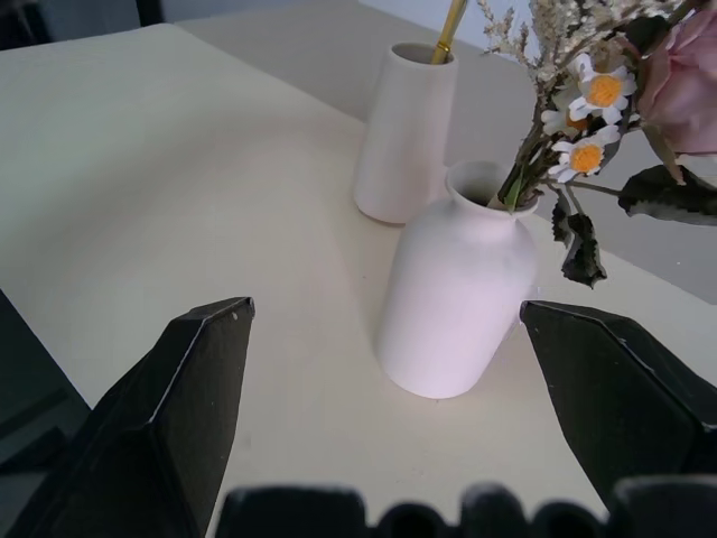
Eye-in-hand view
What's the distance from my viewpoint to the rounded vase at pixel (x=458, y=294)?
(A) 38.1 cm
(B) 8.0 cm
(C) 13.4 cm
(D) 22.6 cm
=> (D) 22.6 cm
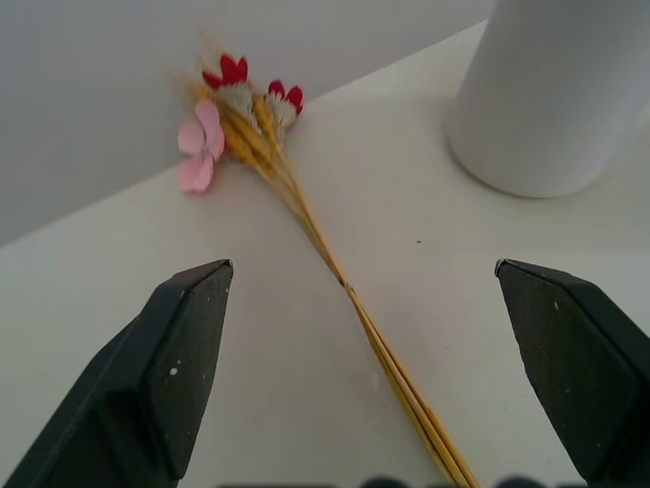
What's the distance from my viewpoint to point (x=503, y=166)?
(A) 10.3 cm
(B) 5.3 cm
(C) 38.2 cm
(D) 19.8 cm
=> (D) 19.8 cm
